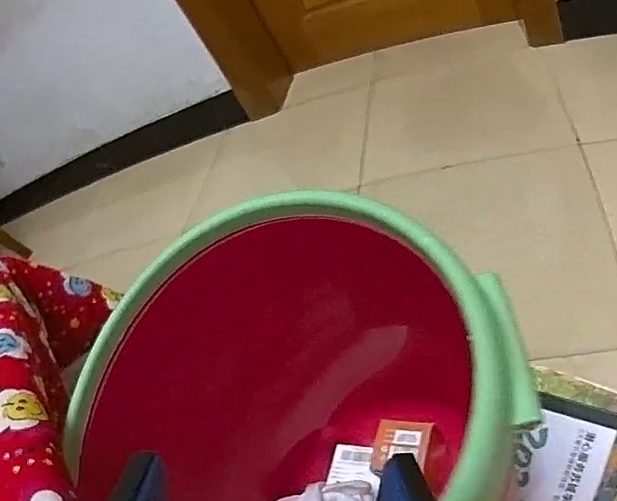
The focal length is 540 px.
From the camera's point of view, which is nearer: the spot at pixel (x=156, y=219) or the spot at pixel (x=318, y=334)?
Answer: the spot at pixel (x=318, y=334)
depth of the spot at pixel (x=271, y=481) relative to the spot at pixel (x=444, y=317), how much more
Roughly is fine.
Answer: 12 centimetres
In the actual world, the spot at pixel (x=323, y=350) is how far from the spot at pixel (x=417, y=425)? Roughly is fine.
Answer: 10 centimetres
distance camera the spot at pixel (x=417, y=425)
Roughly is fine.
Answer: 39 centimetres
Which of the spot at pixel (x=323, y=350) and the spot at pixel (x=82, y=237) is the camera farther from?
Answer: the spot at pixel (x=82, y=237)
